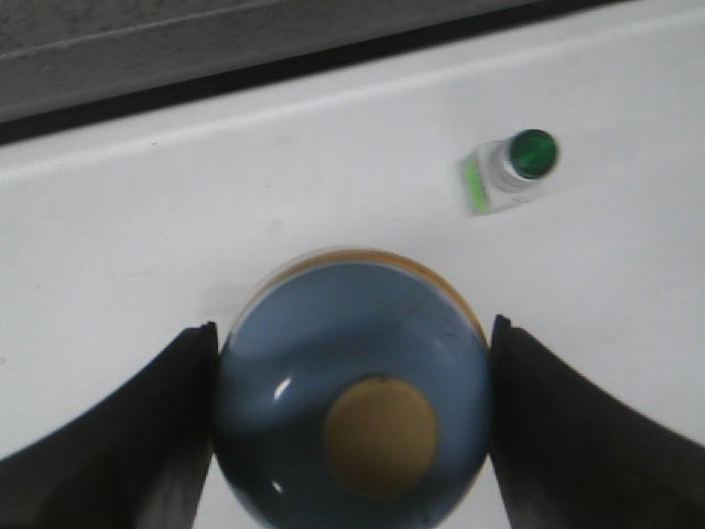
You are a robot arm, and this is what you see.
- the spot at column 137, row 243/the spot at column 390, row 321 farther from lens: spot at column 137, row 243
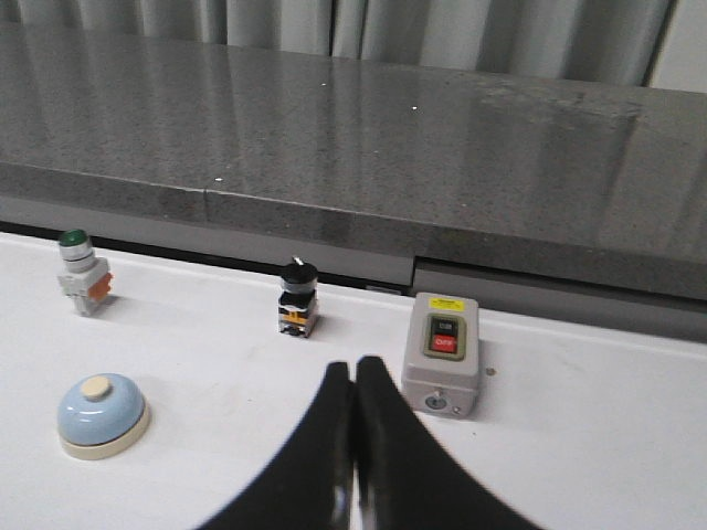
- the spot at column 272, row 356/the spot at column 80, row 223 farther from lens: spot at column 80, row 223
